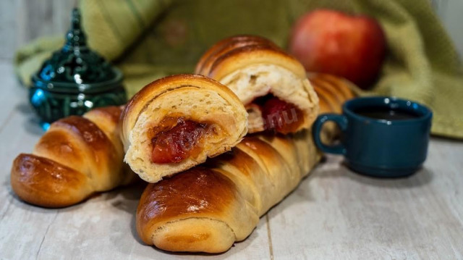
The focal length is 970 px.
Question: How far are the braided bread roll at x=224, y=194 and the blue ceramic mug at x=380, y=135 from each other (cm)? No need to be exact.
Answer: 15 cm

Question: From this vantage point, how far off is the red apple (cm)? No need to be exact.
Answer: 87 cm

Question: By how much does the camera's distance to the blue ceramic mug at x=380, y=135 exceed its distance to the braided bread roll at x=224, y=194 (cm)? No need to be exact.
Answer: 9 cm

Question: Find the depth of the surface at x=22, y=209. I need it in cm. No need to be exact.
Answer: 65 cm

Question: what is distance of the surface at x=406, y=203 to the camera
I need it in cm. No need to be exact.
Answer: 68 cm

